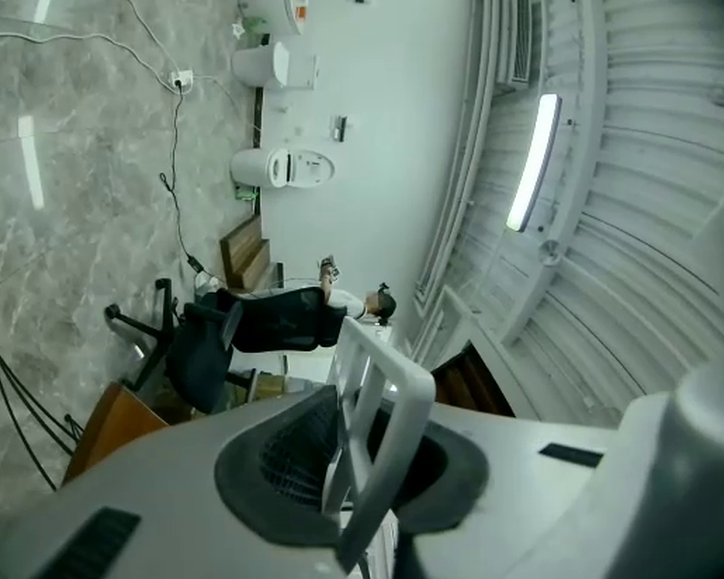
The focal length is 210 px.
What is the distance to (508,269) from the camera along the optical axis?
219.5cm

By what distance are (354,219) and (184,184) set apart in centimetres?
213.9

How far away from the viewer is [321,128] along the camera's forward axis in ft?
7.218

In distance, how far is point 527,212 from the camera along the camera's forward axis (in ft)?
5.205

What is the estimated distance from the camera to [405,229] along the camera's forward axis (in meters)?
3.083

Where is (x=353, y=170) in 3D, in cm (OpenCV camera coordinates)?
(-8.8, -154.0, 253.9)

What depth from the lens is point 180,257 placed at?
3.871ft

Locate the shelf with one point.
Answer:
[380,387]

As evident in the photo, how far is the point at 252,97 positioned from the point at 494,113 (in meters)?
3.105

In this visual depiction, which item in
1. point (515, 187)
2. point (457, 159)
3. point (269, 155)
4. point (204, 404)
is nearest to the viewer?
point (204, 404)

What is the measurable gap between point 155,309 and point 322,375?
4157 millimetres

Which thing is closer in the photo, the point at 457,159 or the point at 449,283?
the point at 457,159

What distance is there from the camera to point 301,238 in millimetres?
2933

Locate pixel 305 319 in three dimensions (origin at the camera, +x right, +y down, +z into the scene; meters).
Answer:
(-0.347, 0.189, 1.280)

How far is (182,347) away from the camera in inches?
27.80

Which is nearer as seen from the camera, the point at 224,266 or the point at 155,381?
the point at 155,381

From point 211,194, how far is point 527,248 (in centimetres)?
307.8

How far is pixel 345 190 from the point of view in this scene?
266.1 centimetres
